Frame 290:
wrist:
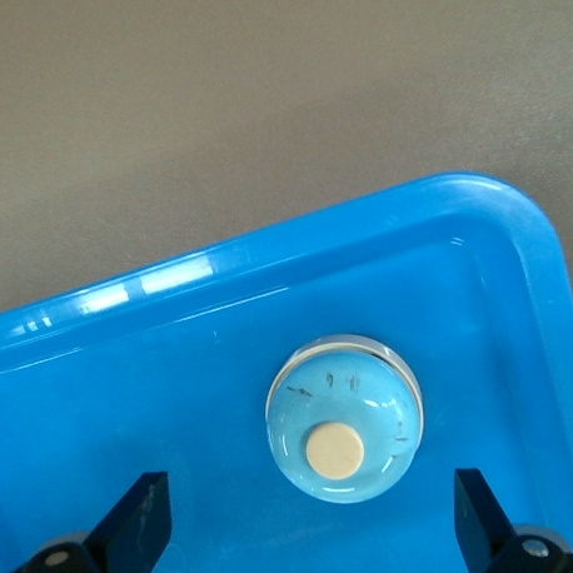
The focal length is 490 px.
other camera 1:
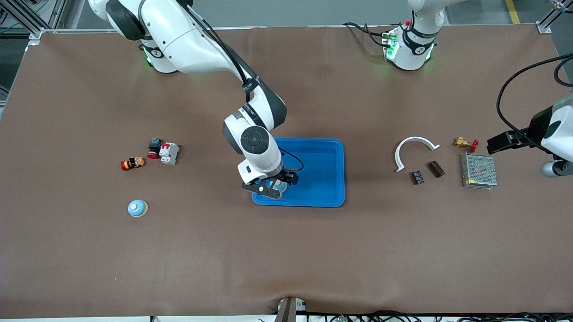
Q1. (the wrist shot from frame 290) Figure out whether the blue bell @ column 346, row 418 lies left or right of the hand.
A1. Right.

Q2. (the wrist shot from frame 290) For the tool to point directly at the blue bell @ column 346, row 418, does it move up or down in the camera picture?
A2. Up.

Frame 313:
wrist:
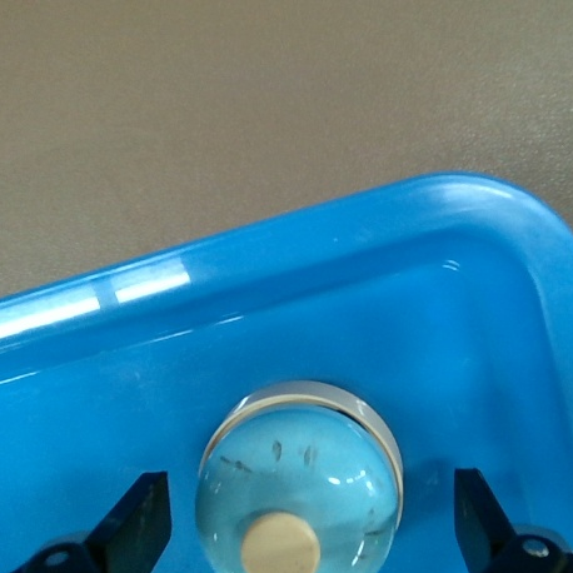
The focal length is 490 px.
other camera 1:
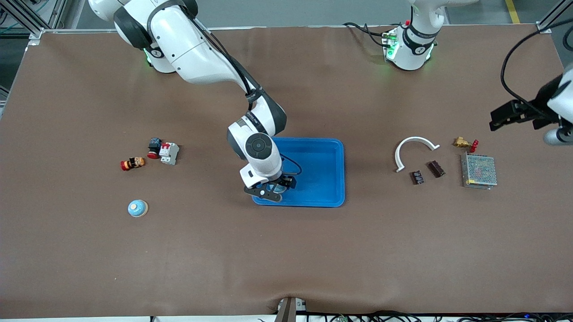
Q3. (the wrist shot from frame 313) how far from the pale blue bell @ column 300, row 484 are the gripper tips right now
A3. 43 mm.

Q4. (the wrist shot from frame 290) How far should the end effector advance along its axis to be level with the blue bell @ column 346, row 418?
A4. 6 mm.

